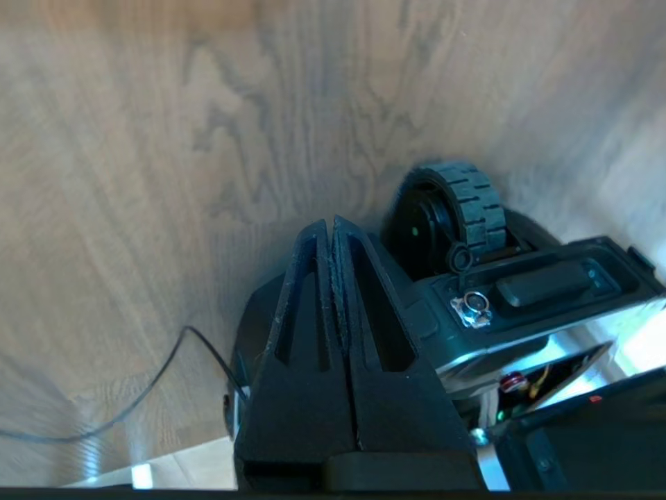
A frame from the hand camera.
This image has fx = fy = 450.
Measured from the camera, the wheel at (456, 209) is 49cm away.
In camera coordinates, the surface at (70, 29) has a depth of 30cm.
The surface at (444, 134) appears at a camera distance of 53cm.
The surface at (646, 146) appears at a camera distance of 73cm.
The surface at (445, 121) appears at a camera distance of 52cm.
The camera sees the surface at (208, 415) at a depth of 94cm.
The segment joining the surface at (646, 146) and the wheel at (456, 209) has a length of 44cm.
